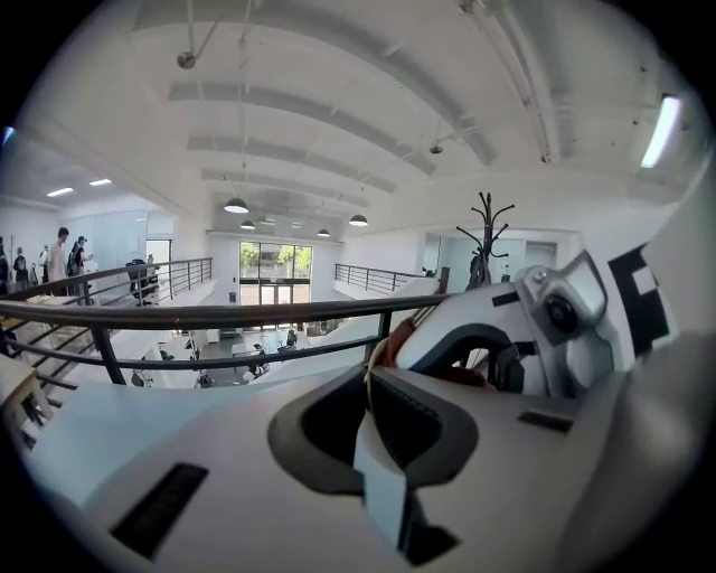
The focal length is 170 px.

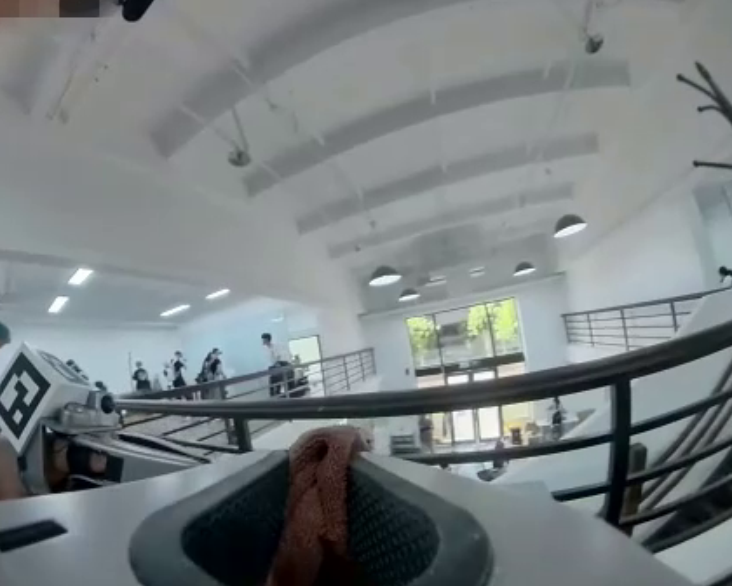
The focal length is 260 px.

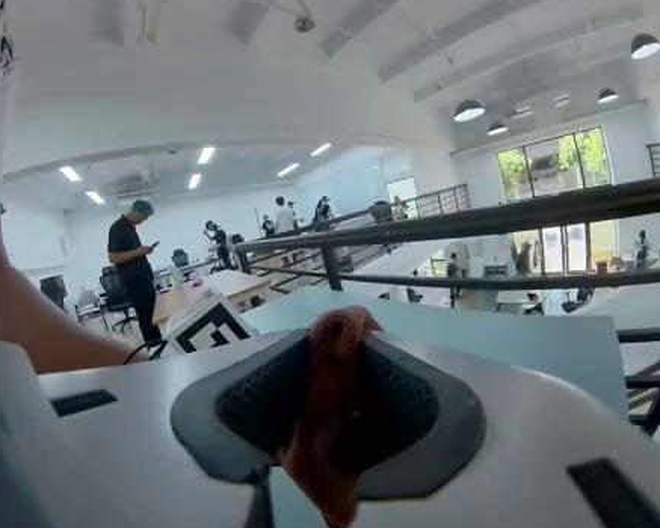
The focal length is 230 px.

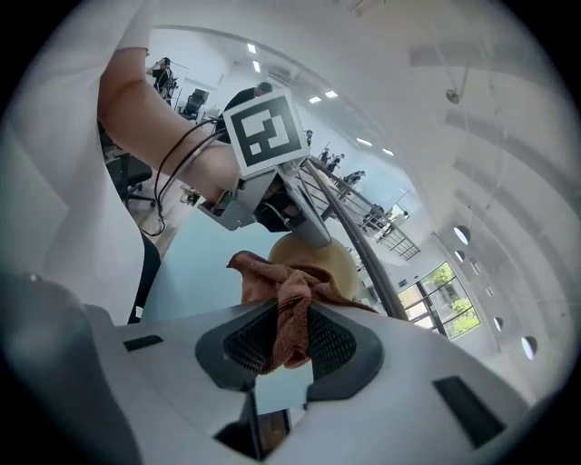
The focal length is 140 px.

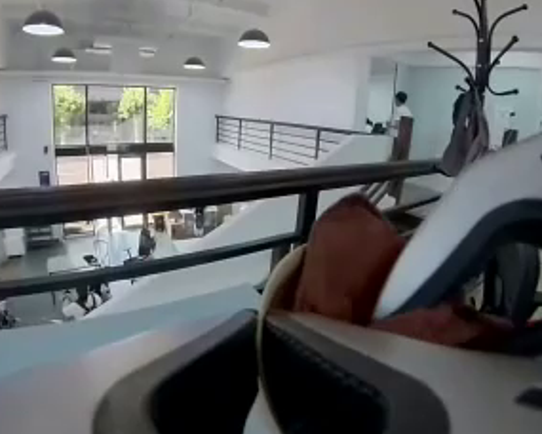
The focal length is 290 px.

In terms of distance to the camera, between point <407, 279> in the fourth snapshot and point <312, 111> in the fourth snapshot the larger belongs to point <407, 279> in the fourth snapshot.
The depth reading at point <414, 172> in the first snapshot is 3.98 metres.
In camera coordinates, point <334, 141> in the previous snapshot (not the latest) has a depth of 4.86 metres.
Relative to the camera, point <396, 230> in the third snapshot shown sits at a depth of 0.81 metres.
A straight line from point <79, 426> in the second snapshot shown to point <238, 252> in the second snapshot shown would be 3.73 metres long.
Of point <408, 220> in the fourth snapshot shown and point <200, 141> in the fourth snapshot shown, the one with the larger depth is point <408, 220> in the fourth snapshot shown.
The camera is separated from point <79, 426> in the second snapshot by 0.12 metres.
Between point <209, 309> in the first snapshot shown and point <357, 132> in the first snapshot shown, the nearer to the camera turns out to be point <209, 309> in the first snapshot shown.
